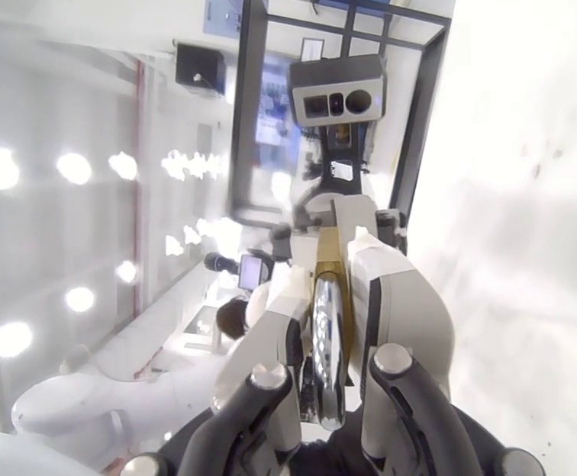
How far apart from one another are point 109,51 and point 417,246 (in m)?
5.438

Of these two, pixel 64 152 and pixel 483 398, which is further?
pixel 64 152

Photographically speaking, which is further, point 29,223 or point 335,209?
point 29,223

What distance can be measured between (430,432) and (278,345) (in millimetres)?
43

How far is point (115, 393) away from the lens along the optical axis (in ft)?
1.642

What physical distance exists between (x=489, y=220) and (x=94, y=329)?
583.3 cm

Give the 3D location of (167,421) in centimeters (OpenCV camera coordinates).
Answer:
(-17.2, 25.7, 50.9)

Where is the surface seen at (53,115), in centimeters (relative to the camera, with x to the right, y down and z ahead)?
(-264.7, -136.7, 457.7)

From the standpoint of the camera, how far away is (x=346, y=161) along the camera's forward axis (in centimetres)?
33.0

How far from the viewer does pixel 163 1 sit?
14.124ft

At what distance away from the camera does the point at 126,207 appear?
545.7 cm

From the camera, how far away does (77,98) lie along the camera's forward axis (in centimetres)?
475.1

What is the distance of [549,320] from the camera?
22.8 centimetres

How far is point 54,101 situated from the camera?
457.7cm

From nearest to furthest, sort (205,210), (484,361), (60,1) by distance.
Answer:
(484,361) → (60,1) → (205,210)

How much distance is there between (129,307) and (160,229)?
4.082 feet

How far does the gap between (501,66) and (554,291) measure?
261 millimetres

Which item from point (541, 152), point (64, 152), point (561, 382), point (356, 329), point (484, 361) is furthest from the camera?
point (64, 152)

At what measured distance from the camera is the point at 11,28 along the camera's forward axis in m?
4.169

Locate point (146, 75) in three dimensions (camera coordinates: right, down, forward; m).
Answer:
(-1.821, -2.080, 5.211)

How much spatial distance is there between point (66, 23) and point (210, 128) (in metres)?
1.888

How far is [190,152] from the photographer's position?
18.222 feet

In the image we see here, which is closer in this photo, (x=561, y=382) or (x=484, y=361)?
(x=561, y=382)
